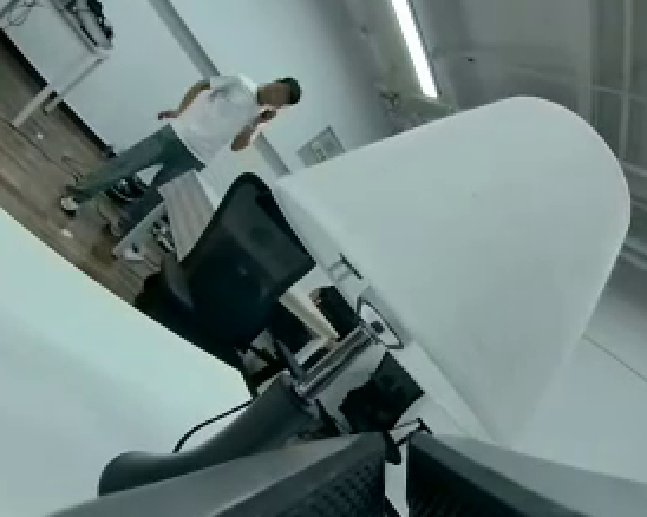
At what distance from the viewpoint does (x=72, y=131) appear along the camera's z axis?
294.4 centimetres

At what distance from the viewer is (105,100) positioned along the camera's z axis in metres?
3.18

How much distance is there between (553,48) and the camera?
226.5 centimetres

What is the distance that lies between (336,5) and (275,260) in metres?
3.60

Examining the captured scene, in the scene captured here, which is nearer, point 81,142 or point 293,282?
point 293,282

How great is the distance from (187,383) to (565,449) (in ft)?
8.81

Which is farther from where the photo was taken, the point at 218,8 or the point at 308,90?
the point at 308,90

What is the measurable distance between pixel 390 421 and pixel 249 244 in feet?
6.64

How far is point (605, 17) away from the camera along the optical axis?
5.646 ft

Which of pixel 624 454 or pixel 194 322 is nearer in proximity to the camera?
pixel 194 322

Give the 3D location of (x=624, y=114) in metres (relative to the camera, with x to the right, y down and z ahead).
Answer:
(2.264, -1.136, 2.017)

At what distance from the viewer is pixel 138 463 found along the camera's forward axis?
0.22 meters

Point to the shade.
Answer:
(478, 249)

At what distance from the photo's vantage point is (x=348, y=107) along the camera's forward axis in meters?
4.38

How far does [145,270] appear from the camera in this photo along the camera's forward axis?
8.222 feet

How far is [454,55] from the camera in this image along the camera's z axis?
313.0 centimetres

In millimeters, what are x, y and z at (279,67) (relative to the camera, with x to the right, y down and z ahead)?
(-541, -2135, 3756)

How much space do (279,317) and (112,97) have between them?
283.4cm
